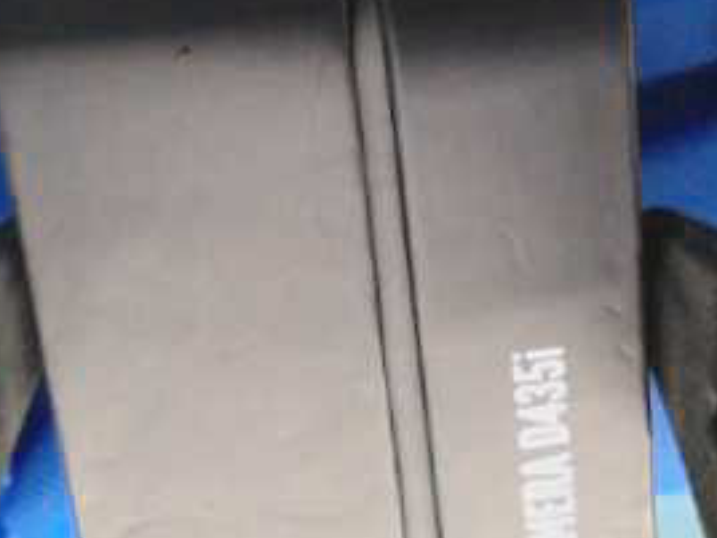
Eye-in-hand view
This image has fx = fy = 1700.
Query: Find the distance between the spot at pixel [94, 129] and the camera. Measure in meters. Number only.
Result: 0.141
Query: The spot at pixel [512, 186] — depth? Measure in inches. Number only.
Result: 5.7
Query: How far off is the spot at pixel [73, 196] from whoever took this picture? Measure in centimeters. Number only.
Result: 14.4
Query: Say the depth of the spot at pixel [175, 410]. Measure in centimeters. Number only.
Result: 15.4
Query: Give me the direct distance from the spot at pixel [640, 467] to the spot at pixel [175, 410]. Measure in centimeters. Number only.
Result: 4.3
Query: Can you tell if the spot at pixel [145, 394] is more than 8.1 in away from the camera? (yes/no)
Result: No
